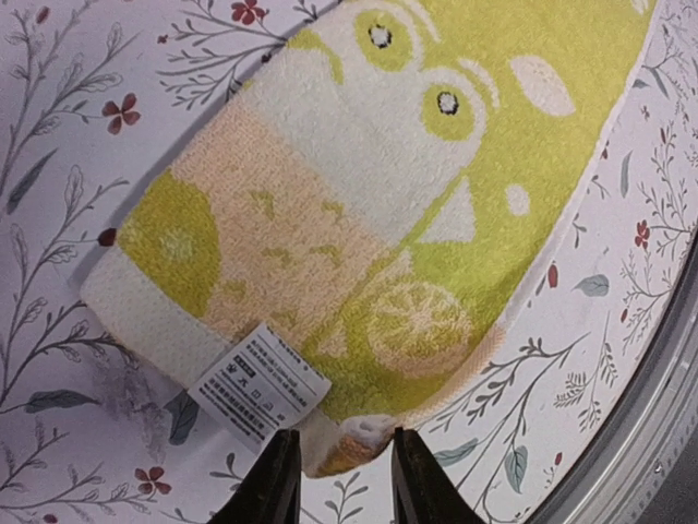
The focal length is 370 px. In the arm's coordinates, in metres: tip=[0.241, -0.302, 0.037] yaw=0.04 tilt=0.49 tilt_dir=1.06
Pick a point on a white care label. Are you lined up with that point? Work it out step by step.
White care label: at (260, 390)
Going straight down, the gripper lands at: (327, 409)
Error right in the picture ≈ -0.022 m
Error up in the picture ≈ 0.009 m
Picture right, in the arm's axes = (cos(yaw), sin(yaw)) = (cos(0.04), sin(0.04)) = (0.999, 0.040)
Picture up, in the arm's axes = (-sin(yaw), cos(yaw)) = (-0.040, 0.999)
Move = error right · picture right + error up · picture up = -0.022 · (0.999, 0.040) + 0.009 · (-0.040, 0.999) = (-0.022, 0.008) m
Target = tip + move = (0.241, -0.302) + (-0.022, 0.008) = (0.219, -0.294) m
Distance to move = √((-0.022)² + 0.008²) = 0.023 m
Lined up (within 0.02 m)? 0.023 ≥ 0.02, so no
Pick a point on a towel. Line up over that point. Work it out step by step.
Towel: at (369, 204)
Going straight down, the gripper lands at: (327, 409)
Error right in the picture ≈ 0.015 m
Error up in the picture ≈ 0.068 m
Picture right, in the arm's axes = (cos(yaw), sin(yaw)) = (cos(0.04), sin(0.04)) = (0.999, 0.040)
Picture up, in the arm's axes = (-sin(yaw), cos(yaw)) = (-0.040, 0.999)
Move = error right · picture right + error up · picture up = 0.015 · (0.999, 0.040) + 0.068 · (-0.040, 0.999) = (0.012, 0.069) m
Target = tip + move = (0.241, -0.302) + (0.012, 0.069) = (0.253, -0.233) m
Distance to move = √(0.012² + 0.069²) = 0.070 m
Lined up already (within 0.02 m)? 0.070 ≥ 0.02, so no
